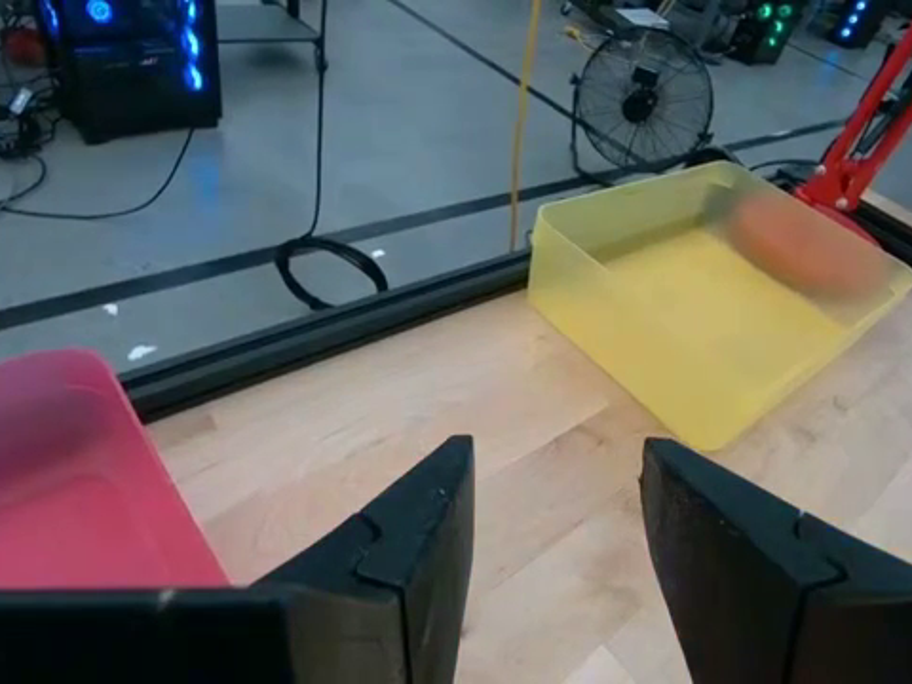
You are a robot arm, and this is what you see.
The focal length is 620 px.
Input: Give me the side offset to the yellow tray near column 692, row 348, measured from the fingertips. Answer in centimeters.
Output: For the yellow tray near column 692, row 348: 9.7cm right.
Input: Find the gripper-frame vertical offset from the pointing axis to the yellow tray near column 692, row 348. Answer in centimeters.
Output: Move 6.0cm down.
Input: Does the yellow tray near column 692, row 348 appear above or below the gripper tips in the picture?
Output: The yellow tray near column 692, row 348 appears above the gripper tips in the picture.
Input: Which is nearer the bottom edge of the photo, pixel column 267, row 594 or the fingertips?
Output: Pixel column 267, row 594 is closer to the bottom edge than the fingertips.
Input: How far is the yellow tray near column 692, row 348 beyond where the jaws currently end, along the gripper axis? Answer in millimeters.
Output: Approximately 222mm.
